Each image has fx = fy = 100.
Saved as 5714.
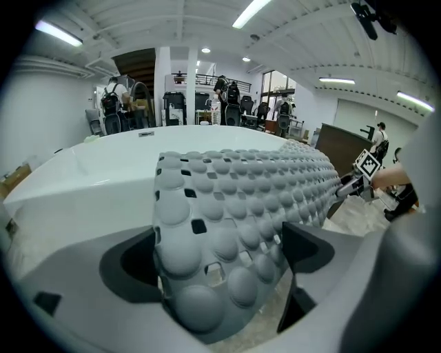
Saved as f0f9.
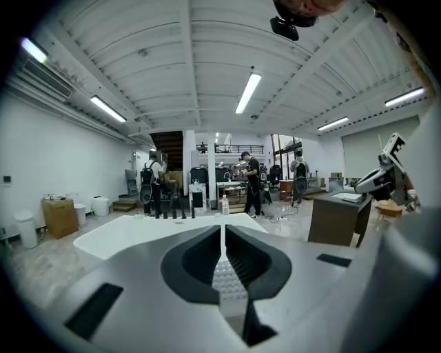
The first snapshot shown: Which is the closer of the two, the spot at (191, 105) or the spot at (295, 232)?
the spot at (295, 232)
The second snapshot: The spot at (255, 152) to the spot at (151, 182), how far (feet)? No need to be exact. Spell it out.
fifteen feet
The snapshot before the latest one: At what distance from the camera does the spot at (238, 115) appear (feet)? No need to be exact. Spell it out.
five feet
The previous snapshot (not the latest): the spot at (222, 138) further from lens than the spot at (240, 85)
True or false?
false
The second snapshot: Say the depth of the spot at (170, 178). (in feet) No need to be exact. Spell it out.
ten feet
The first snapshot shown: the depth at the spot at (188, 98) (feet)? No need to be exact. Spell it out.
seven feet
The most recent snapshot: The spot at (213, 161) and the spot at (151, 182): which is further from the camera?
the spot at (213, 161)
